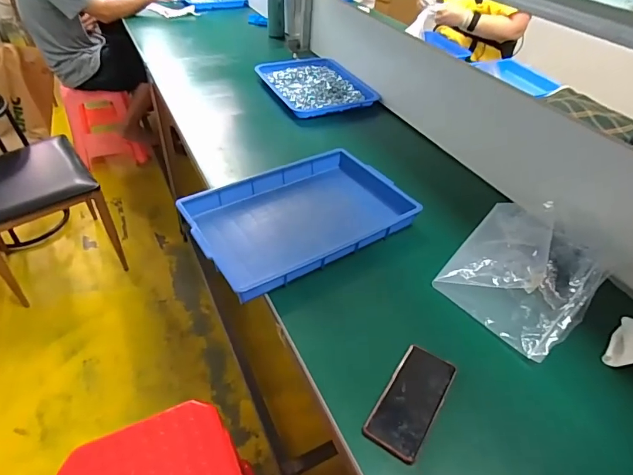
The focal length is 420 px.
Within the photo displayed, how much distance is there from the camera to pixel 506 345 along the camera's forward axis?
2.205 feet

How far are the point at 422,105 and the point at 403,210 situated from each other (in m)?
0.476

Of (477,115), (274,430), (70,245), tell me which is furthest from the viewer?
(70,245)

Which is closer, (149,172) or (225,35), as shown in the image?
(225,35)

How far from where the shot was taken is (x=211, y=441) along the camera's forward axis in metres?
0.804

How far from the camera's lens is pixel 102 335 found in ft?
5.300

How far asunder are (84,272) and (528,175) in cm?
179.0

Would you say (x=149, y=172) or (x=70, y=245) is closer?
(x=70, y=245)

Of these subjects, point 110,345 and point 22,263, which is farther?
point 22,263

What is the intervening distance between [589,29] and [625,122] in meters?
0.740

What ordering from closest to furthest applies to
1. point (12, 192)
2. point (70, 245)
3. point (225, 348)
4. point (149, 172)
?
point (225, 348), point (12, 192), point (70, 245), point (149, 172)

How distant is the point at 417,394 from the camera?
1.963 feet

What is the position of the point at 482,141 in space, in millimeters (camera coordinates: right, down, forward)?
(401, -234, 1015)

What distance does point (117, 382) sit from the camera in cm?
145.9

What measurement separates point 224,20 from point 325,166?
143.2 cm

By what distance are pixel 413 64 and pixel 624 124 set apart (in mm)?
611

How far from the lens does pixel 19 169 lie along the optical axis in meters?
1.740

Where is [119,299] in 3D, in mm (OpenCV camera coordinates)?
(-817, 257, 1739)

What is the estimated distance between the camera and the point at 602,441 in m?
0.637

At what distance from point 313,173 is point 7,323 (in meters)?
1.428

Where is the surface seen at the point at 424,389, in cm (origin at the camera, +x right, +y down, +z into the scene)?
(15.5, 21.9, 60.2)

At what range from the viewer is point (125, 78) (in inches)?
89.60

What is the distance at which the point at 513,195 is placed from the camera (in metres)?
0.958
